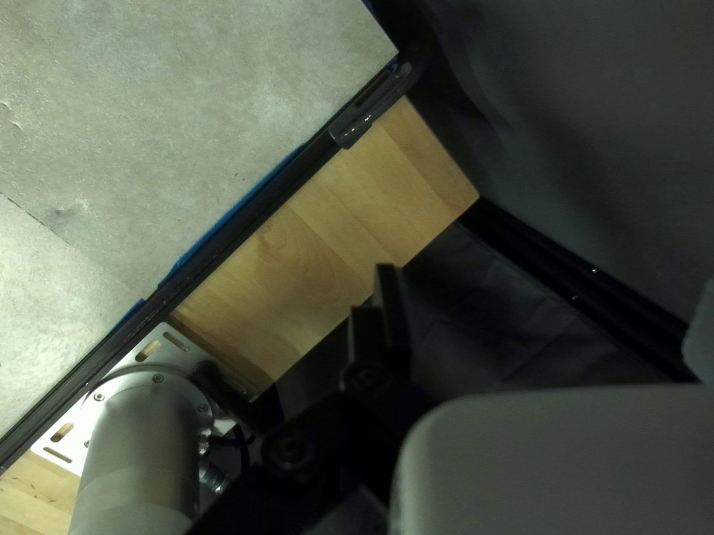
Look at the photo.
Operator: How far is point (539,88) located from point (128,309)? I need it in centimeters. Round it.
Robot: 40 cm
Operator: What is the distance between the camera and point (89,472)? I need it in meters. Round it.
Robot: 0.40 m
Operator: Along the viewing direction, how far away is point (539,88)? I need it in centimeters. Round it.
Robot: 46 cm
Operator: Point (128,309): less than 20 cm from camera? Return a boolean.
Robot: False
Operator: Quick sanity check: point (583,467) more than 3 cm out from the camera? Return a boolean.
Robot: True
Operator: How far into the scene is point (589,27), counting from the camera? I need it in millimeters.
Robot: 356 mm
